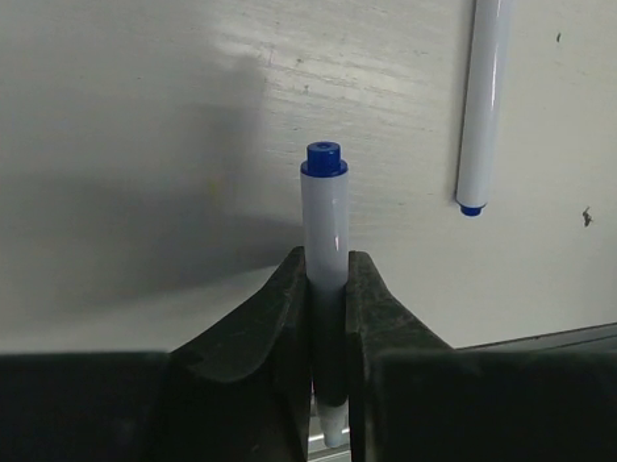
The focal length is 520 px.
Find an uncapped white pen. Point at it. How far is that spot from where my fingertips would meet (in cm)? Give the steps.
Where the fingertips would meet: pixel (332, 258), depth ≈ 14.9 cm
Uncapped white pen: pixel (482, 75), depth ≈ 14.1 cm
Ahead = object depth - fingertip depth = 14.1 - 14.9 = -0.8 cm
Right of the fingertips ≈ 4.1 cm
Down from the fingertips ≈ -5.1 cm
Distance = √(ahead² + right² + down²) = √((-0.8)² + 4.1² + (-5.1)²) = 6.6 cm
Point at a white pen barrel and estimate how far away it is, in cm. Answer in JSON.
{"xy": [324, 209], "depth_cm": 10.7}
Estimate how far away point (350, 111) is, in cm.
13.2
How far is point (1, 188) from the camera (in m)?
0.104
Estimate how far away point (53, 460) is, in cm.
3.0
